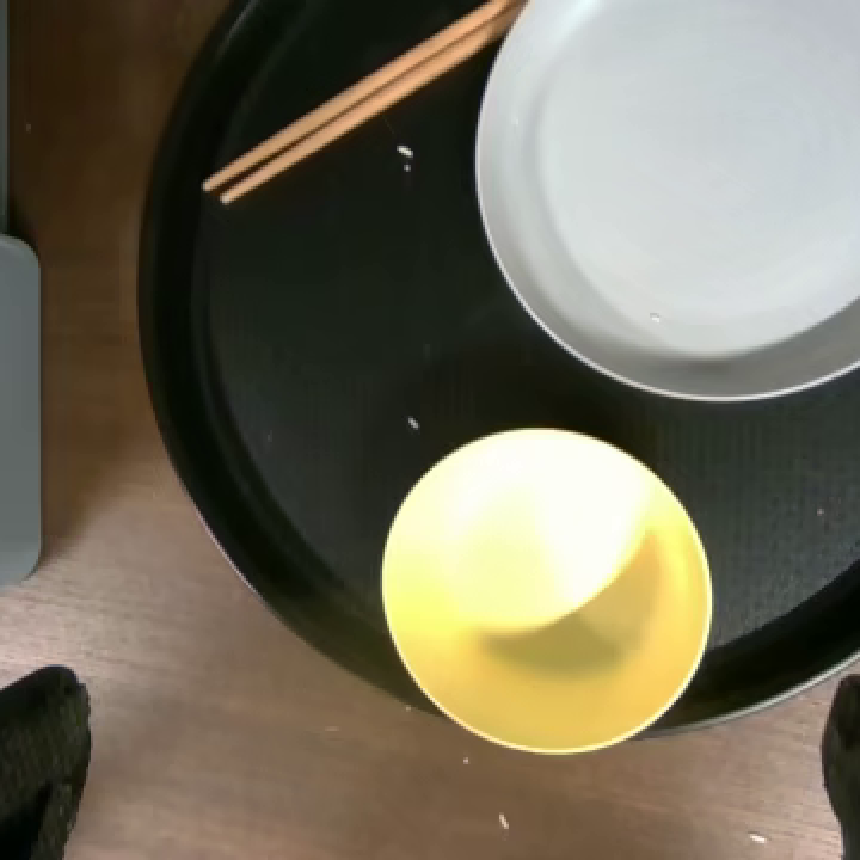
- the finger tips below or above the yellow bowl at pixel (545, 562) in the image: Below
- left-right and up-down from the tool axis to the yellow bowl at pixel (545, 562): Right: 0.038 m, down: 0.114 m
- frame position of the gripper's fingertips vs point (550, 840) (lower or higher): Higher
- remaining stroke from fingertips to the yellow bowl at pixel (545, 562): 0.200 m
